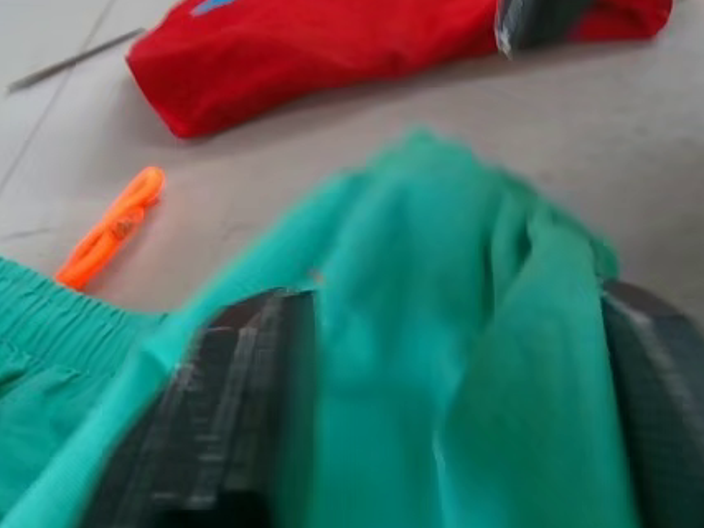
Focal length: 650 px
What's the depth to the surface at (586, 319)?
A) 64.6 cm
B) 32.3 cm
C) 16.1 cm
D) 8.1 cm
D
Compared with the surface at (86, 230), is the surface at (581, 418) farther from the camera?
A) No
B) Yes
A
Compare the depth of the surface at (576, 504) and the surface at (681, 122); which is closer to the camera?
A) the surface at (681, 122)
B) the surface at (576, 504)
B
